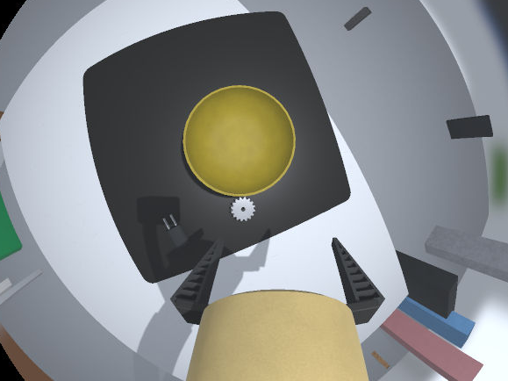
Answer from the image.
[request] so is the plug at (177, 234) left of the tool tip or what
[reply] yes
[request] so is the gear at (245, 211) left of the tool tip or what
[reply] yes
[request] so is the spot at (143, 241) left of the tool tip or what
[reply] yes
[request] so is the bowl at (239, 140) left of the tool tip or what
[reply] yes
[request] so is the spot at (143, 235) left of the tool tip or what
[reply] yes
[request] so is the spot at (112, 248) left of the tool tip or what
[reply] yes
